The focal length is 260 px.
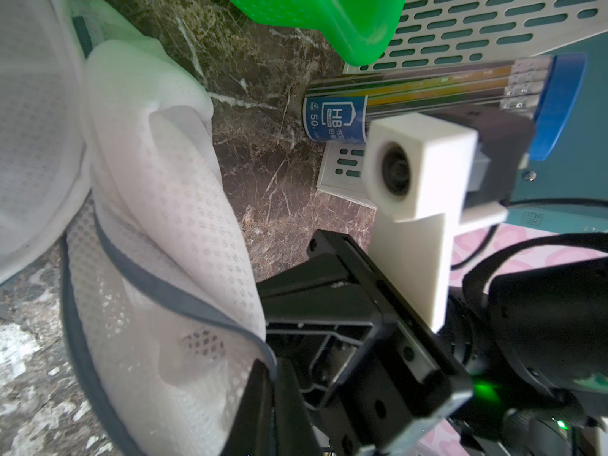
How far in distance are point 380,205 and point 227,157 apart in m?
0.14

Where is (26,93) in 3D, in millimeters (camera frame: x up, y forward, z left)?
(58, 101, 127)

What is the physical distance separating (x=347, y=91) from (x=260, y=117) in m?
0.09

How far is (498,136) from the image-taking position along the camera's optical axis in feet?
0.34

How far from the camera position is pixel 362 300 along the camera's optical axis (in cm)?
13.0

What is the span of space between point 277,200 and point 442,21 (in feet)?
0.81

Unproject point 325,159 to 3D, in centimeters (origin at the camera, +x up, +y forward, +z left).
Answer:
(8.5, 34.5, -2.6)

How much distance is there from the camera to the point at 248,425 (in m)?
0.06

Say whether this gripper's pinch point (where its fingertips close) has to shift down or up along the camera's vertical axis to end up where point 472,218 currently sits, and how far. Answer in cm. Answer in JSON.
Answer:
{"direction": "up", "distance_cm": 5.4}

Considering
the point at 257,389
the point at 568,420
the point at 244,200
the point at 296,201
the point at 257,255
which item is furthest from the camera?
the point at 296,201

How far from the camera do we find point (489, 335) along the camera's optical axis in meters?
0.17

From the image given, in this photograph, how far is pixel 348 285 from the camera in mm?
138

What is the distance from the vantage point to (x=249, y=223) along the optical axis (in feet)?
0.82

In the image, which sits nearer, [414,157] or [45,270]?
[414,157]

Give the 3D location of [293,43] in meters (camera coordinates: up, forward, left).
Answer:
(0.166, 0.245, 0.011)

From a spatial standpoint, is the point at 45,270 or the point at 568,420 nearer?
the point at 45,270

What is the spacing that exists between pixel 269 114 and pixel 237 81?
46mm

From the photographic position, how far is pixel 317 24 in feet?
0.42

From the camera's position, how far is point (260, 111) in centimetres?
22.8

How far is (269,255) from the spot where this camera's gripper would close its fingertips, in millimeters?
202

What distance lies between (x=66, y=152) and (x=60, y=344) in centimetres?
10.6

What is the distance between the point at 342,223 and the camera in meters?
0.46

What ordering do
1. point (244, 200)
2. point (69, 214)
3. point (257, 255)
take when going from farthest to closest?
point (257, 255) > point (244, 200) > point (69, 214)

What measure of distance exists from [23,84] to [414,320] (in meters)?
0.21

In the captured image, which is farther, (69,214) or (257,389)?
(69,214)

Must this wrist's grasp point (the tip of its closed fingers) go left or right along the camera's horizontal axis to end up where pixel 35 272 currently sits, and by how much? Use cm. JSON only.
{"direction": "left", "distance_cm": 13.0}

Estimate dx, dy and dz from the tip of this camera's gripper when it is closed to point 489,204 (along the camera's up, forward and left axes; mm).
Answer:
(59, 21, -87)
